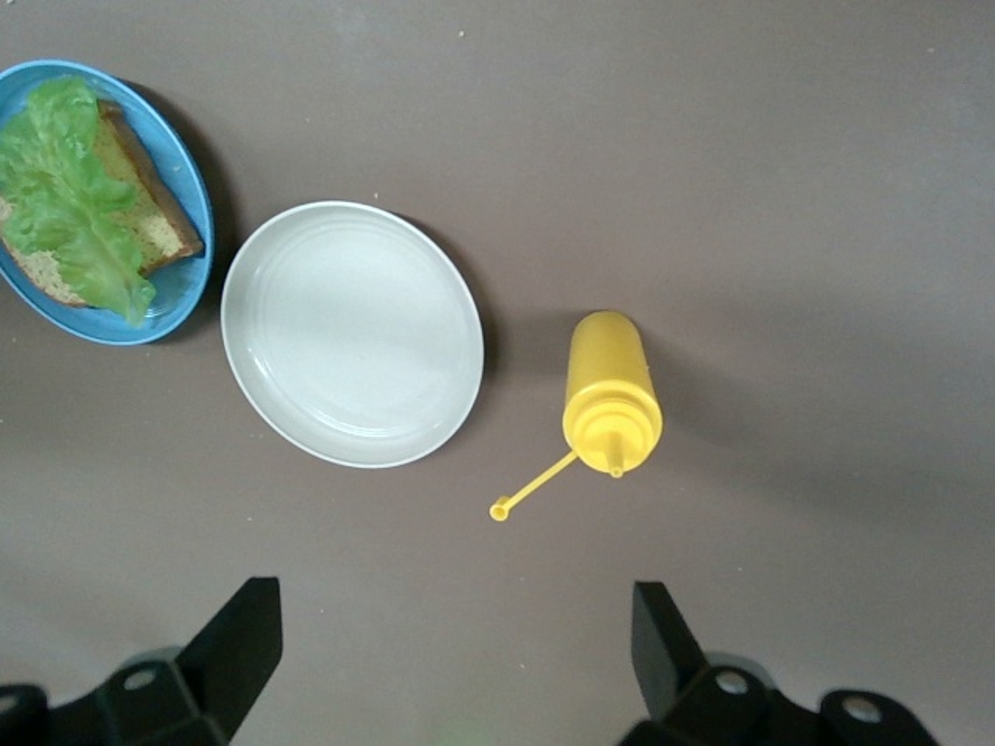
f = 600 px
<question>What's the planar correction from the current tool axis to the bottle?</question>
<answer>6.4cm right / 3.8cm up.</answer>
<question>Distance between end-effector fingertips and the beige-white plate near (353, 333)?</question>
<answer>~31.3cm.</answer>
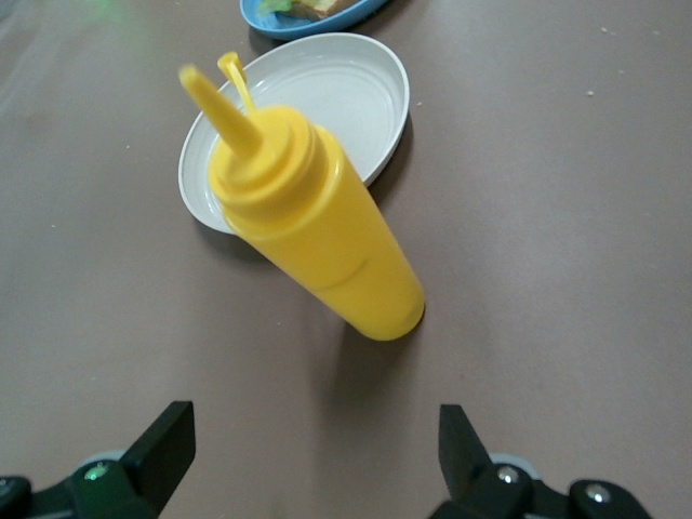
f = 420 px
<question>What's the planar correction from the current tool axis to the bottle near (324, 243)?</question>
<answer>0.3cm right / 6.8cm up.</answer>
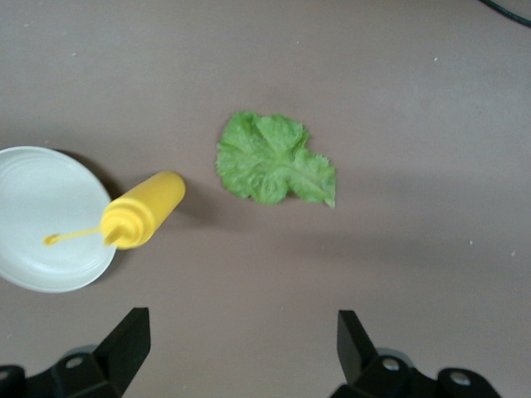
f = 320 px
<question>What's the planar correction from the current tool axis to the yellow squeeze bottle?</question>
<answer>10.1cm left / 3.7cm up.</answer>
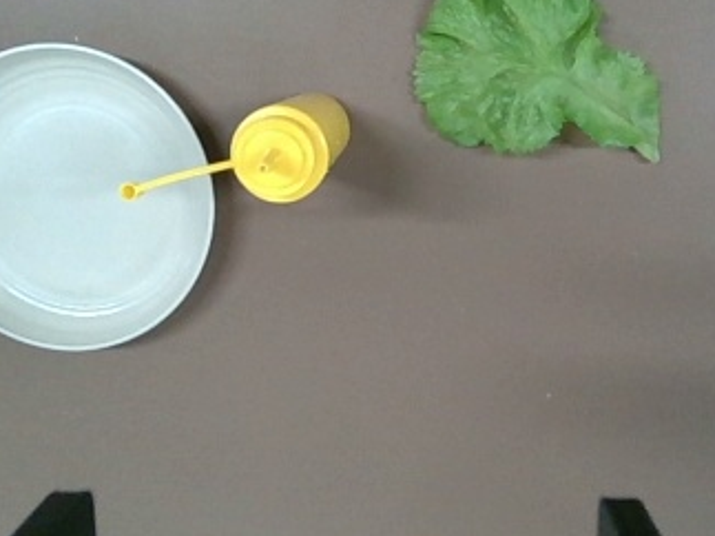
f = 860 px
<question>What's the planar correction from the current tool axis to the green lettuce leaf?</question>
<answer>8.9cm right / 10.3cm up.</answer>
